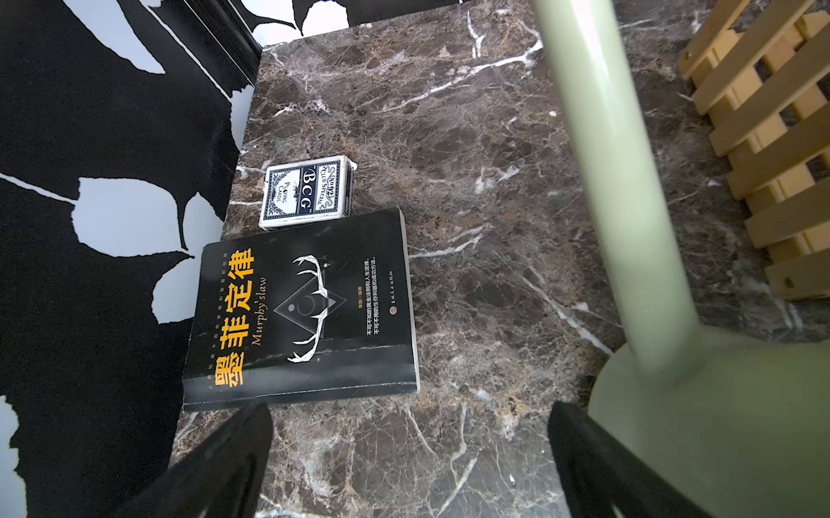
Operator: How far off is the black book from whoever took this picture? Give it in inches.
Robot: About 10 inches.
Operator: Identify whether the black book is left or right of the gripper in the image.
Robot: Looks like left.
